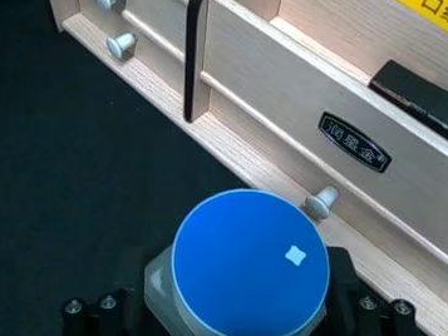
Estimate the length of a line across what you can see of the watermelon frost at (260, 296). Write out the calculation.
True size ≈ 5.8 cm
Opposite edges: (177, 230), (309, 335)
Size in the image = √((309 − 177)² + (335 − 230)²) = 169 px
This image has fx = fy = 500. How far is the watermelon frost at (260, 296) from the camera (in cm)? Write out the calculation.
Distance = focal length × true size ÷ size in the image = 500 × 5.8 ÷ 169 = 17.2 cm
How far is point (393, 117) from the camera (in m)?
0.17
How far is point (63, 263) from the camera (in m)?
0.22
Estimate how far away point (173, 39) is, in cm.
23.8
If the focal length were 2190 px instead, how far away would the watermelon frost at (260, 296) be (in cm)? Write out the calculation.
Distance = focal length × true size ÷ size in the image = 2190 × 5.8 ÷ 169 = 75.2 cm
